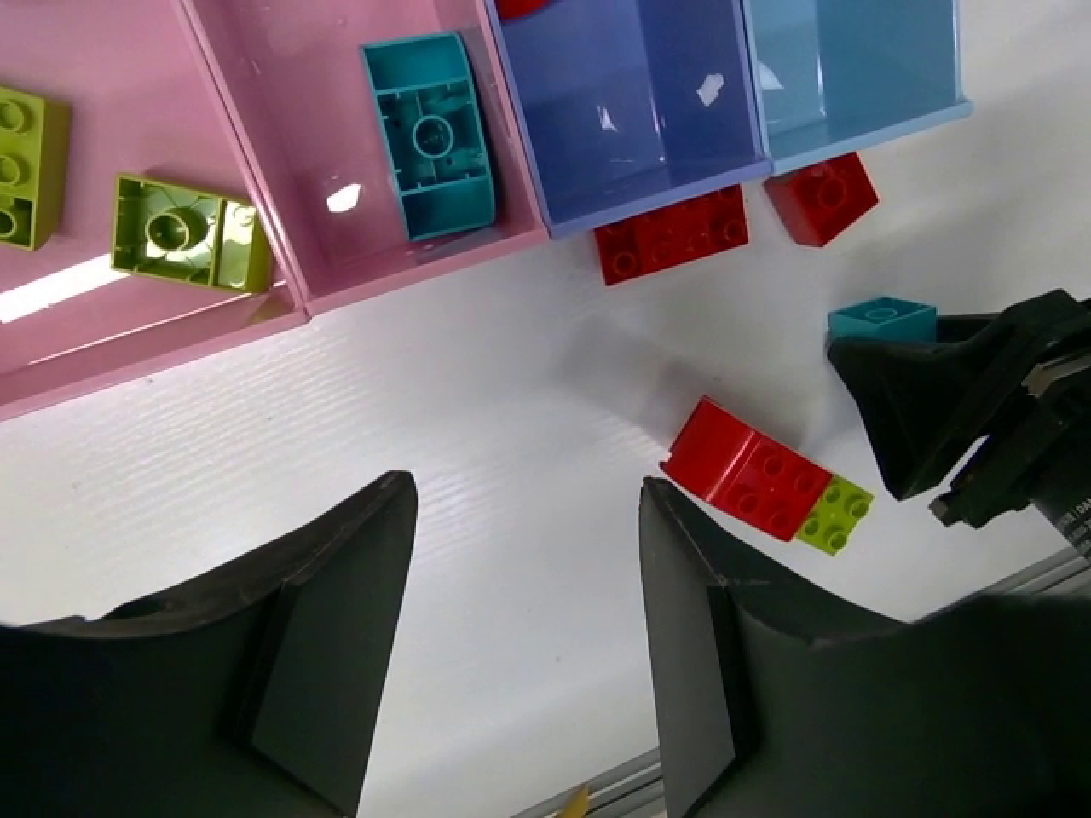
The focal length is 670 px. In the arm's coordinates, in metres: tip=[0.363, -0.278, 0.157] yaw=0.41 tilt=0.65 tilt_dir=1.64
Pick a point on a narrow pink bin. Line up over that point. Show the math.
Narrow pink bin: pixel (282, 58)
Where the gripper would land: (449, 366)
Gap right in the picture ≈ -0.055 m
Gap up in the picture ≈ 0.113 m
Picture right, in the arm's axes = (cos(yaw), sin(yaw)) = (cos(0.41), sin(0.41)) = (0.917, 0.399)
Picture up, in the arm's axes = (-sin(yaw), cos(yaw)) = (-0.399, 0.917)
Move = gap right * picture right + gap up * picture up = -0.055 * (0.917, 0.399) + 0.113 * (-0.399, 0.917) = (-0.096, 0.082) m
Goal = tip + move = (0.363, -0.278) + (-0.096, 0.082) = (0.267, -0.196) m
Distance to move = sqrt((-0.096)^2 + 0.082^2) = 0.126 m
Lined up already (within 0.02 m)? 0.126 >= 0.02, so no
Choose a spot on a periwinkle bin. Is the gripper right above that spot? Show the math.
Periwinkle bin: pixel (634, 101)
Where the gripper would land: (449, 366)
Gap right in the picture ≈ 0.075 m
Gap up in the picture ≈ 0.105 m
Picture right, in the arm's axes = (cos(yaw), sin(yaw)) = (cos(0.41), sin(0.41)) = (0.917, 0.399)
Picture up, in the arm's axes = (-sin(yaw), cos(yaw)) = (-0.399, 0.917)
Move = gap right * picture right + gap up * picture up = 0.075 * (0.917, 0.399) + 0.105 * (-0.399, 0.917) = (0.027, 0.126) m
Goal = tip + move = (0.363, -0.278) + (0.027, 0.126) = (0.390, -0.152) m
Distance to move = sqrt(0.027^2 + 0.126^2) = 0.129 m
Lined up (within 0.02 m)? 0.129 >= 0.02, so no
